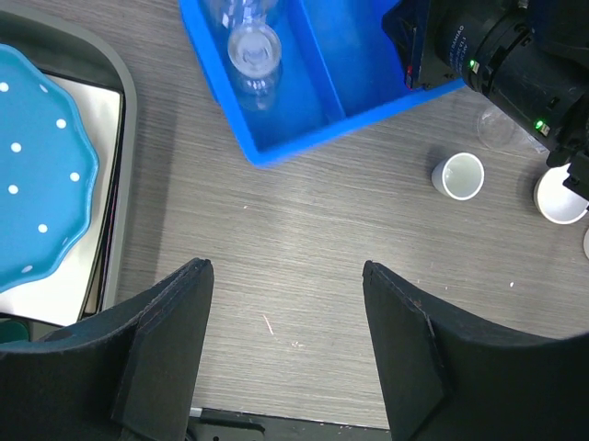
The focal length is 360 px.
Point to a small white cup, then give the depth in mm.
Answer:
(457, 175), 379 mm

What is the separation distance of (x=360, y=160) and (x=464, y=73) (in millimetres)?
158

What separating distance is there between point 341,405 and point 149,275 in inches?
9.88

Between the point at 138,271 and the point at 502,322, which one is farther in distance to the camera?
the point at 502,322

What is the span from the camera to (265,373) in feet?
1.258

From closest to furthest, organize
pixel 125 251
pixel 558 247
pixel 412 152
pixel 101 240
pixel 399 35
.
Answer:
pixel 399 35 < pixel 101 240 < pixel 125 251 < pixel 412 152 < pixel 558 247

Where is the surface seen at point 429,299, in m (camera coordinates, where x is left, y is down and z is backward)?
(-0.036, 0.021, -0.097)

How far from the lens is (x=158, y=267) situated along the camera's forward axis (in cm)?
35.9

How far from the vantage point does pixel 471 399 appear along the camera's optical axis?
61 millimetres

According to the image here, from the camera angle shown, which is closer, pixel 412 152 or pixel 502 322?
pixel 412 152

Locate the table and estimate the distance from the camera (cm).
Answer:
[304, 230], 37.4 cm

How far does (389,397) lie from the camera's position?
109 mm

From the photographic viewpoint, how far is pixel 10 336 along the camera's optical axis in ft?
1.013

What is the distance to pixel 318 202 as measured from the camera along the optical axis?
14.70 inches

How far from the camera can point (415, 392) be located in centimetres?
8.7

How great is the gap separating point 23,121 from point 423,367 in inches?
13.10

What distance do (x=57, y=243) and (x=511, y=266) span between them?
1.498 ft

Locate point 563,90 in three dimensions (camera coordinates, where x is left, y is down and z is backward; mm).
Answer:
(-132, -65, -175)

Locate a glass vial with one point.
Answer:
[253, 50]

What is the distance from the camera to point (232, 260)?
368mm
